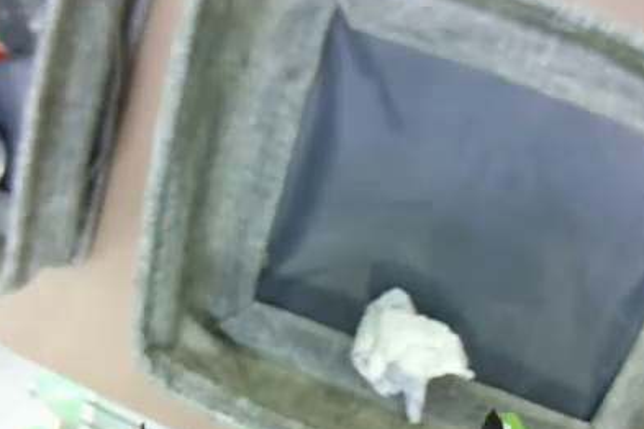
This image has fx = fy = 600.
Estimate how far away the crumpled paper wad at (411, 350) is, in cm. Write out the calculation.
True size ≈ 4.9 cm
Edges: (374, 388), (440, 322)
Size in the image = √((440 - 374)² + (388 - 322)²) = 93 px
Depth = focal length · true size / size in the image = 600 · 4.9 / 93 = 31.6 cm
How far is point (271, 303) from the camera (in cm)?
33.6
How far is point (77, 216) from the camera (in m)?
0.33
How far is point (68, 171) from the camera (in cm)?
29.4
